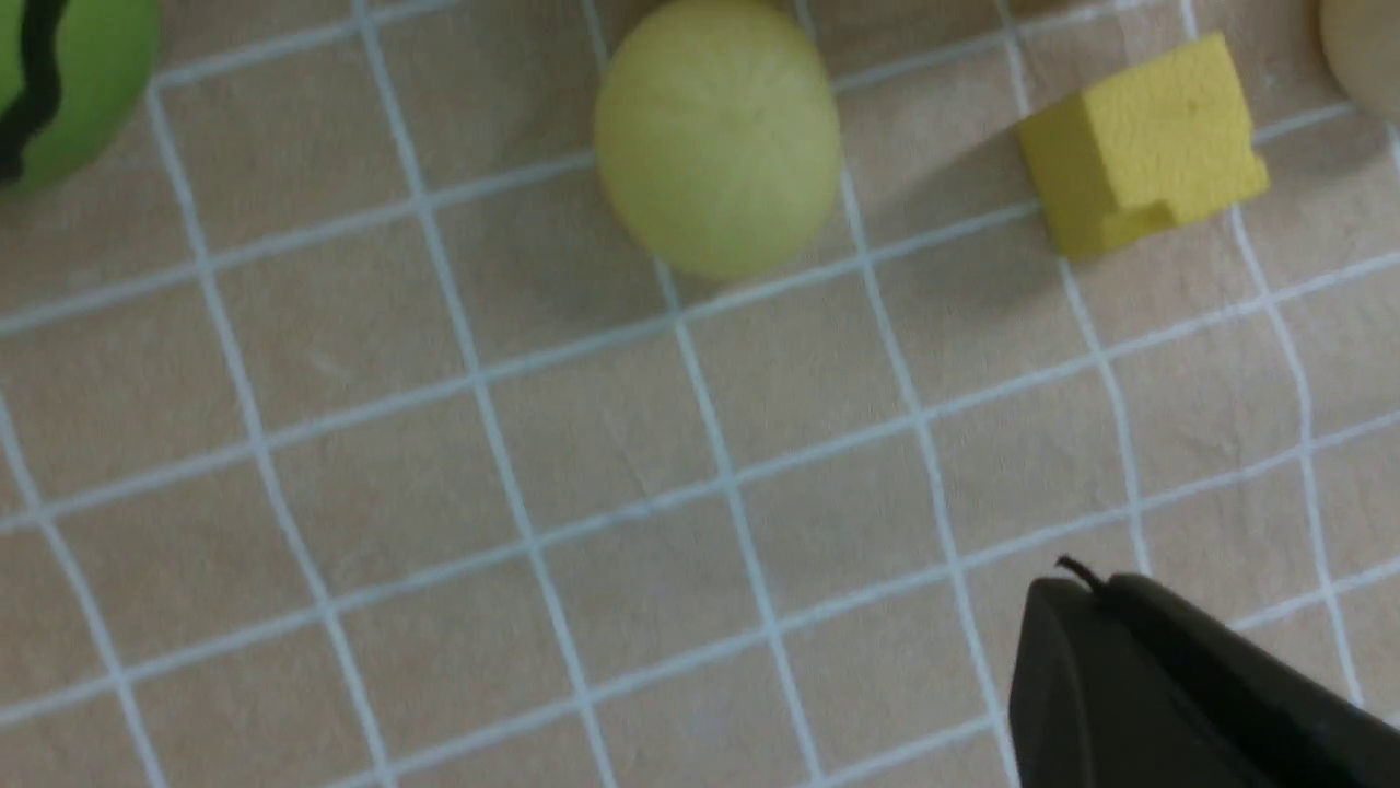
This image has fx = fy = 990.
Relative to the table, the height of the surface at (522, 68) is 0.0 cm.
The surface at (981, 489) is 0.0 cm above the table.
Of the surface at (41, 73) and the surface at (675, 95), the surface at (675, 95) is lower.
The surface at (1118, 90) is 3.1 cm above the table.
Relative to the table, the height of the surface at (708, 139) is 3.0 cm.
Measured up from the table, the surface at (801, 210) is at 2.7 cm.
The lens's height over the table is 23.3 cm.
